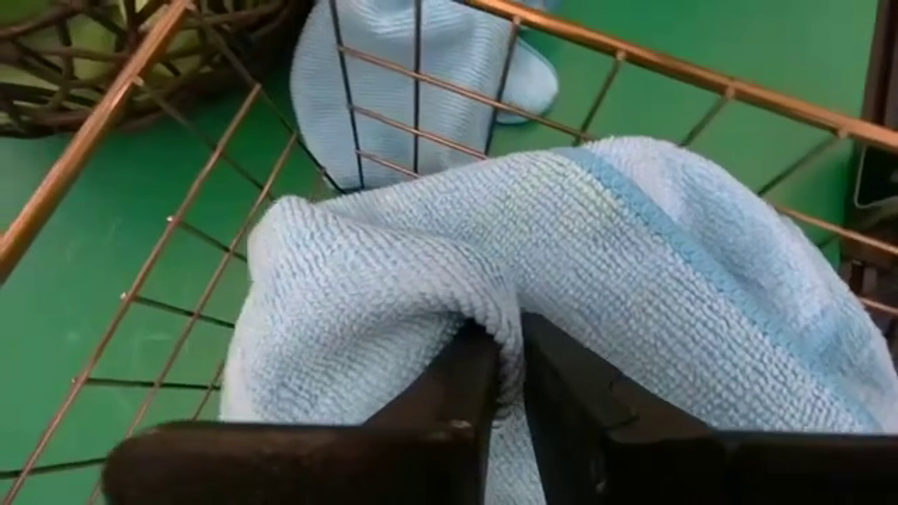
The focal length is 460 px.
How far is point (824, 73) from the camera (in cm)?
28.2
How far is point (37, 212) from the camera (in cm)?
10.1
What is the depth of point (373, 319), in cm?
8.6
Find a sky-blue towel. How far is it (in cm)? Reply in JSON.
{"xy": [660, 267], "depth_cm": 9.7}
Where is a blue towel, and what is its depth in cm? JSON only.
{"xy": [500, 321], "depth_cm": 8.8}
